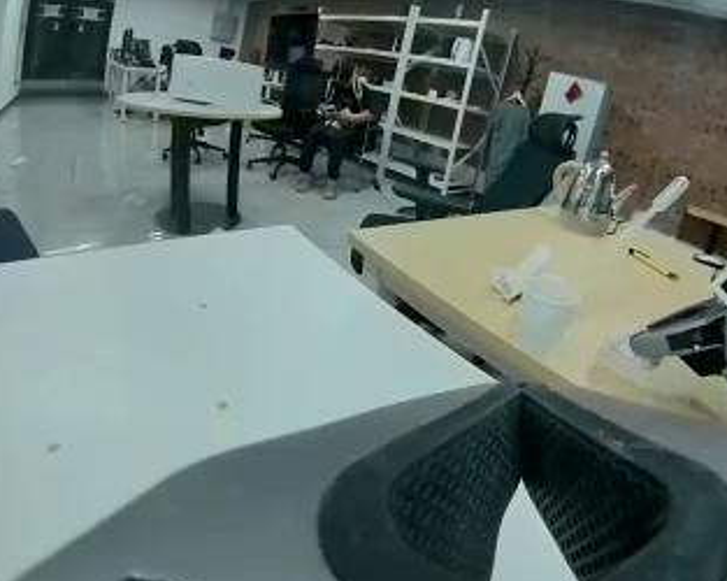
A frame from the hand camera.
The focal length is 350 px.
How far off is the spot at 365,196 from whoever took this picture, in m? About 3.23m.
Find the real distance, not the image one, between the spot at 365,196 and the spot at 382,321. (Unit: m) Approximately 2.95m.
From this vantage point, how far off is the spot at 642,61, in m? Roughly 2.04m.
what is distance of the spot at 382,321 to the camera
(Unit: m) Roughly 0.42m.
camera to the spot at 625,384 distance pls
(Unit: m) Maybe 0.33m.
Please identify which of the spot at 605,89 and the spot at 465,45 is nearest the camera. The closer one is the spot at 605,89.
